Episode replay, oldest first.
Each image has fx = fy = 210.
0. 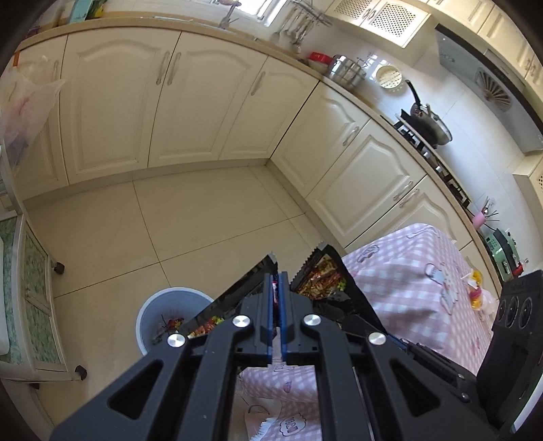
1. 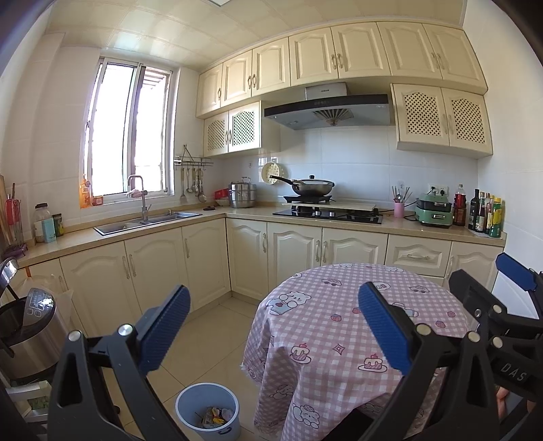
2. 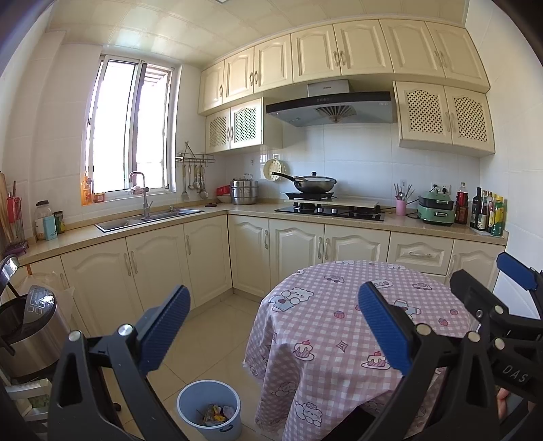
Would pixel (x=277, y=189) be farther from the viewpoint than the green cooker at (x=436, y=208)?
yes
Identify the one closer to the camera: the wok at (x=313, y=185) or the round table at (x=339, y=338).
round table
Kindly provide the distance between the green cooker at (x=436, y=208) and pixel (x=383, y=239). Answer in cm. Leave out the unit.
40.1
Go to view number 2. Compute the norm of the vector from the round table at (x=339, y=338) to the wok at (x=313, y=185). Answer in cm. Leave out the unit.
123.4
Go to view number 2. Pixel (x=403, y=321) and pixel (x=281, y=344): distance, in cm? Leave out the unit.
37.1
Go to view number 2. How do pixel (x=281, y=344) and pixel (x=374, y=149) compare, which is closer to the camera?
pixel (x=281, y=344)
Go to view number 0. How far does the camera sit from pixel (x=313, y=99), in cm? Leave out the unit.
108.0
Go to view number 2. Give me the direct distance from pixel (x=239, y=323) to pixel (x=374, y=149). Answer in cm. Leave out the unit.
172.0
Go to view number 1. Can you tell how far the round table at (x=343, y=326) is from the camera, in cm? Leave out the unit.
41.6
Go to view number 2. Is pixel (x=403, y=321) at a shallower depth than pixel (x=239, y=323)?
yes
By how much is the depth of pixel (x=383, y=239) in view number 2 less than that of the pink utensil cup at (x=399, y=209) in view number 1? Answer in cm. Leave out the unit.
25.2
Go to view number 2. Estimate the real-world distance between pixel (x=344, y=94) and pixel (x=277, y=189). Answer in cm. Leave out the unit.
113.8
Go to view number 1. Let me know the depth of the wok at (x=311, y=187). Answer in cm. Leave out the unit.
147.7
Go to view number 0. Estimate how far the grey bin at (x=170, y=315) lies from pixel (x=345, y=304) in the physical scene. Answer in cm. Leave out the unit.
57.6
